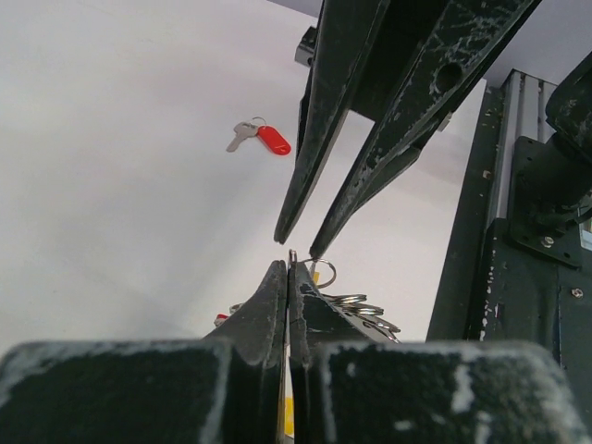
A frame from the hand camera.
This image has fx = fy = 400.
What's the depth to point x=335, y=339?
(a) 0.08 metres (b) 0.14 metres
(a)
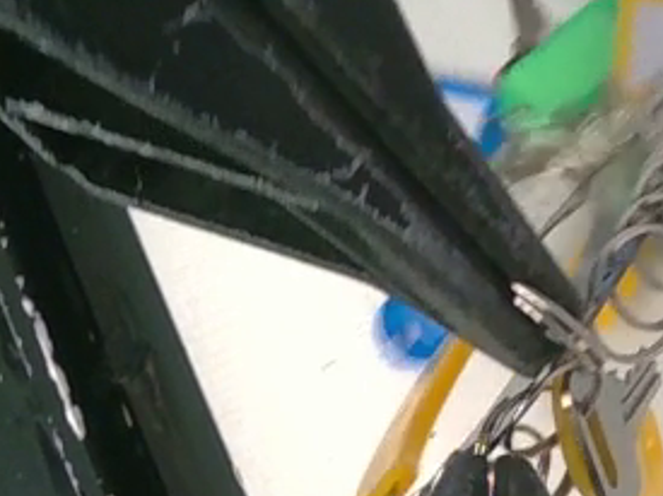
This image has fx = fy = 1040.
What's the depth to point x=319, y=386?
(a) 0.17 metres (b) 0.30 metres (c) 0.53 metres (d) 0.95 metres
(b)
